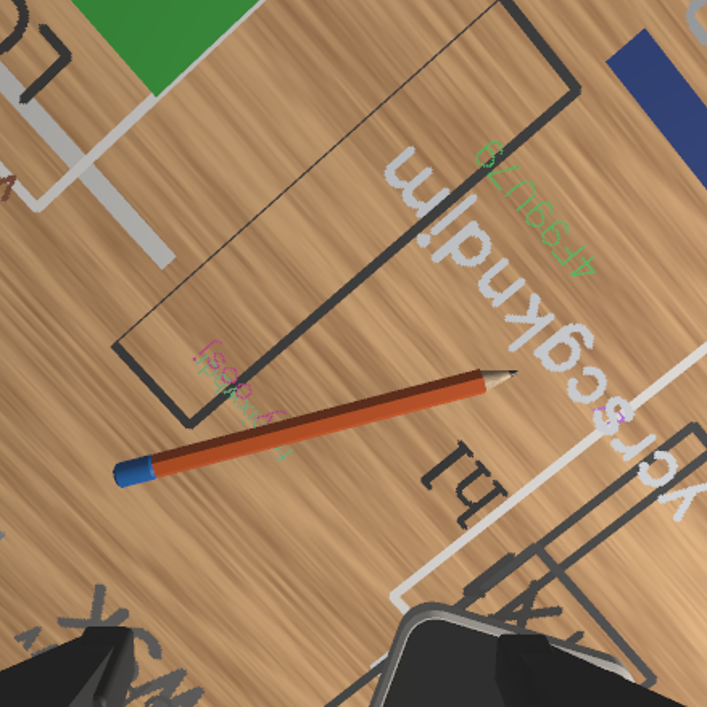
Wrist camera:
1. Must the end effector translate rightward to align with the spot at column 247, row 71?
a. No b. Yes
a
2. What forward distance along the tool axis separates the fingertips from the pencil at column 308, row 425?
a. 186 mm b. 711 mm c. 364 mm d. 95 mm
d
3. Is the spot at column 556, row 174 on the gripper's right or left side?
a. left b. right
b
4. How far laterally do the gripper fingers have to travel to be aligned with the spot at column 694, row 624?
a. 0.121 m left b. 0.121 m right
b
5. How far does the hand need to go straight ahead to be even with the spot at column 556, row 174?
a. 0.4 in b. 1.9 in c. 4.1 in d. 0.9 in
c
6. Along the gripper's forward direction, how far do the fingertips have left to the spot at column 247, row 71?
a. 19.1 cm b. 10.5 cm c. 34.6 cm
b
